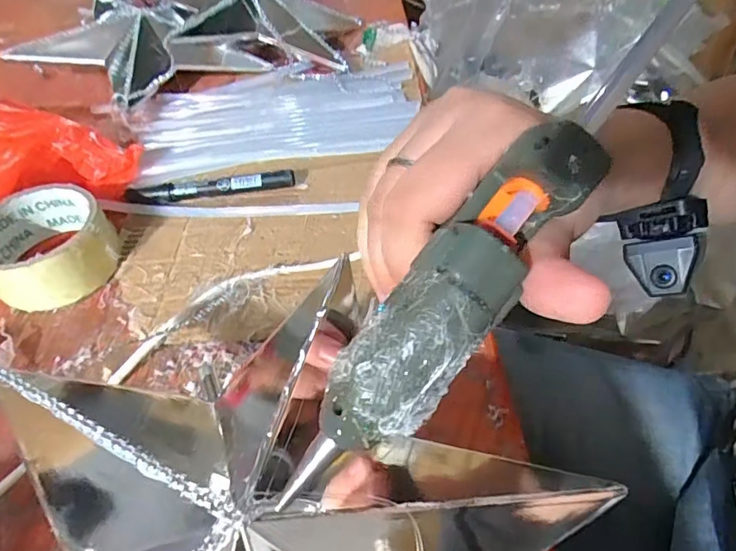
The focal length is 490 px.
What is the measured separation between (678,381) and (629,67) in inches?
18.61

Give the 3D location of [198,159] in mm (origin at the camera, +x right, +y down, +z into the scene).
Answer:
(-148, -102, 440)

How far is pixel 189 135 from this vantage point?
46.9cm

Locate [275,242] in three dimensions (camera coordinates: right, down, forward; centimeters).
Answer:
(-6.8, -2.5, 36.8)

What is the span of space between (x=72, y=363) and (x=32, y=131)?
209 millimetres

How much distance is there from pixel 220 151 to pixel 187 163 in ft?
0.102

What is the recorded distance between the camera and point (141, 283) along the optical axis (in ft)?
1.163

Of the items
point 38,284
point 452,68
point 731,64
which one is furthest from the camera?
point 731,64

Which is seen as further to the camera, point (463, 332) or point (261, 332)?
point (261, 332)

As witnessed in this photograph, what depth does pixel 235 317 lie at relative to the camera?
0.321m

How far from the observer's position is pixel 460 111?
0.172 m

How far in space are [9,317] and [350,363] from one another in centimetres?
31.8

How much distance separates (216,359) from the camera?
31.2 cm

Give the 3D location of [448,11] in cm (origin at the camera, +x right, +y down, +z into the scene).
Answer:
(7.9, -26.0, 48.2)

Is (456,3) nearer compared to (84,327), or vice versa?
(84,327)

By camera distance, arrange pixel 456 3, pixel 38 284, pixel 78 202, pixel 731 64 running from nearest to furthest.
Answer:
pixel 38 284 → pixel 78 202 → pixel 456 3 → pixel 731 64

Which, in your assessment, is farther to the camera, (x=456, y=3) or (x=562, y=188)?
(x=456, y=3)

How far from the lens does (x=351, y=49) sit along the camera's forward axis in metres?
0.573

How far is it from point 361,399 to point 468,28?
1.560 ft

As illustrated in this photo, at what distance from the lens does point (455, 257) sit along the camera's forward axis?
13.4 cm

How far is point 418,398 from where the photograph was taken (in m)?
0.134

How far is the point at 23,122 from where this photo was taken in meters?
0.408

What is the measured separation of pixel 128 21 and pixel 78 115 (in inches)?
4.40
